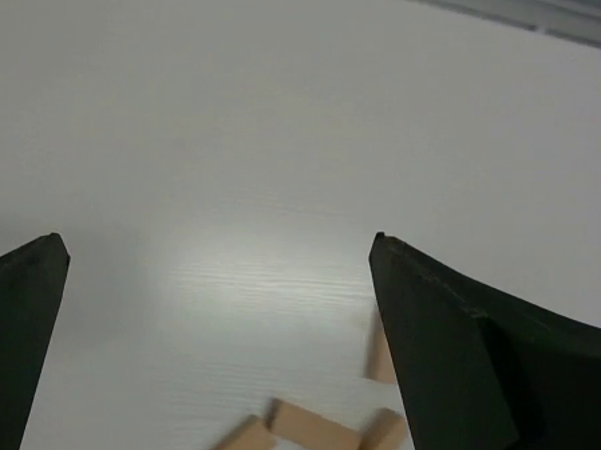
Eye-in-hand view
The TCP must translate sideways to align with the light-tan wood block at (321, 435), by seventy-two millimetres to the right.
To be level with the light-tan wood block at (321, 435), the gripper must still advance thirty millimetres.
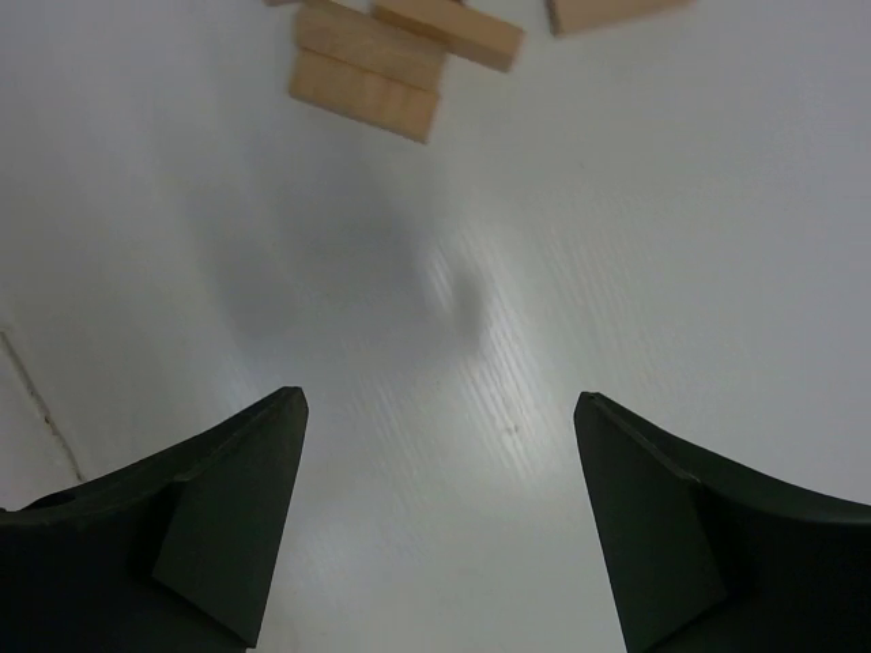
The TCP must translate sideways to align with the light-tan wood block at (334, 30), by fifty-one millimetres to the left.
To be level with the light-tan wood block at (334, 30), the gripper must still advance two hundred nine millimetres.
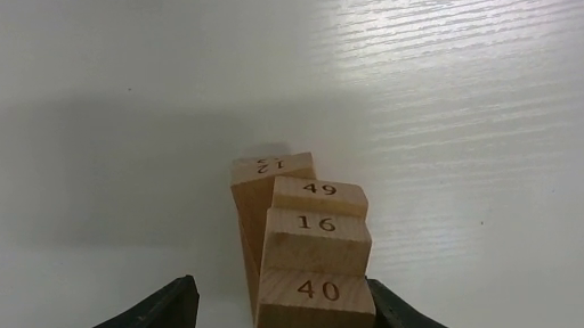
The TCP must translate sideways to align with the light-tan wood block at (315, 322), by eleven millimetres to the right.
